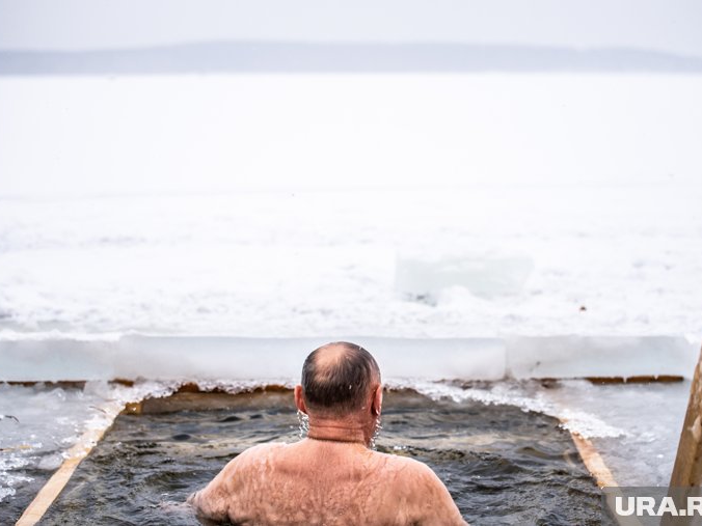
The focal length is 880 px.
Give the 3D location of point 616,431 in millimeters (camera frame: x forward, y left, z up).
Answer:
(4075, -1232, -782)

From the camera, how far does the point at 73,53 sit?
14.8 meters

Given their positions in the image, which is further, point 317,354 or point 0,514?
point 0,514

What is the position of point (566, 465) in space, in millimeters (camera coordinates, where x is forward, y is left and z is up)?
(3636, -893, -840)

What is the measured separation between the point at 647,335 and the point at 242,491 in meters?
3.28

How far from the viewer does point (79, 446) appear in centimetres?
378

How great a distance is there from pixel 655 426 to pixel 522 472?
0.94 m

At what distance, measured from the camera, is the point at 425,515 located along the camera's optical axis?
89.7 inches

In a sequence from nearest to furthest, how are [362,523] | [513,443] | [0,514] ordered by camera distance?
[362,523], [0,514], [513,443]

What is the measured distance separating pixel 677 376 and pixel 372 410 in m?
3.08

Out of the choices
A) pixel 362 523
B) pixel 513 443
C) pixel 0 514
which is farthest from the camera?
pixel 513 443

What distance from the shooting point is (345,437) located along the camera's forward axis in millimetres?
2271

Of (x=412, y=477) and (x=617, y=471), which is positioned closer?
(x=412, y=477)

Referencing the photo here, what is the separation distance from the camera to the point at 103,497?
320 cm

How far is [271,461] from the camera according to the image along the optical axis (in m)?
2.31

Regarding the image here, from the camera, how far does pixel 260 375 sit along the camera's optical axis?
484 centimetres

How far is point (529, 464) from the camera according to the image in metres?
3.64

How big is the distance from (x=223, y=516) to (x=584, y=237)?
1429 centimetres

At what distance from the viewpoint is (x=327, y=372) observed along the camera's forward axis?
2254 millimetres

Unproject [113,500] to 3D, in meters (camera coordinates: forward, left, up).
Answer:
(3.17, 0.86, -0.86)

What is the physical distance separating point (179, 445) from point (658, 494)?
6.50 feet

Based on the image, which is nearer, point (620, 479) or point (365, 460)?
point (365, 460)

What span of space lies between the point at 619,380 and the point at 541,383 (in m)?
0.44
